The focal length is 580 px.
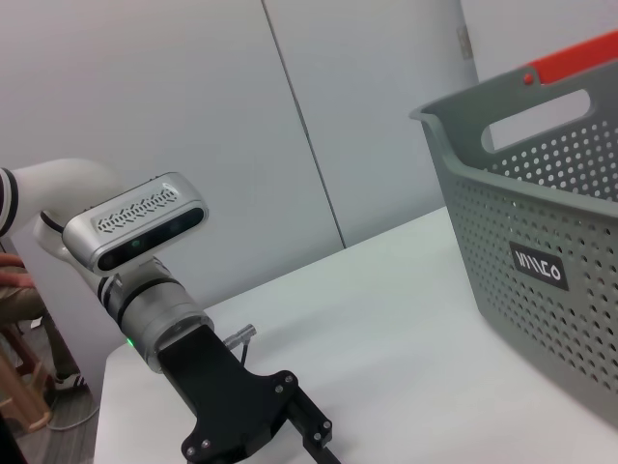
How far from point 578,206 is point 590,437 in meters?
0.163

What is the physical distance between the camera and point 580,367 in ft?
1.202

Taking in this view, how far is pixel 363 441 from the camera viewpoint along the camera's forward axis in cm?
43.5

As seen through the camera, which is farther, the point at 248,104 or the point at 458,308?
the point at 248,104

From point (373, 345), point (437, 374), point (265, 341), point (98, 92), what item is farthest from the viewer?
point (98, 92)

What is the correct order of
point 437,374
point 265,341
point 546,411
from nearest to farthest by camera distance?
point 546,411 < point 437,374 < point 265,341

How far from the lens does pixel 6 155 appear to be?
0.733 m

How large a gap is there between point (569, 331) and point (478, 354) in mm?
135

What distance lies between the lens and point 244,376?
416 millimetres

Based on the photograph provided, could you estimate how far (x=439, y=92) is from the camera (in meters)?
0.852

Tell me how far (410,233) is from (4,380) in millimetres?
2185

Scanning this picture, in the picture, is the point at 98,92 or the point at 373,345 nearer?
the point at 373,345

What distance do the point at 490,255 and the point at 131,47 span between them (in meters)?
0.530

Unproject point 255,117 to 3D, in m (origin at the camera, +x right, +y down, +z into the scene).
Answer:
(-0.081, -0.160, 0.799)

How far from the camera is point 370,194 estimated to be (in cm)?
87.0

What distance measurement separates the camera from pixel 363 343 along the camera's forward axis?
0.569 metres

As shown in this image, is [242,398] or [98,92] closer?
[242,398]

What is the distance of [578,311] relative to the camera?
1.122 ft

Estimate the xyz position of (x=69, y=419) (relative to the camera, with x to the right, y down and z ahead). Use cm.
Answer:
(-102.0, 76.5, 244.9)

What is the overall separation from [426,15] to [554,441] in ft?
2.041

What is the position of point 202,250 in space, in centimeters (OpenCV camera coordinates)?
(-15.9, 2.3, 82.3)

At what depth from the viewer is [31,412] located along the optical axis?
95.60 inches

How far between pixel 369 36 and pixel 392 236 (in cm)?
27.8
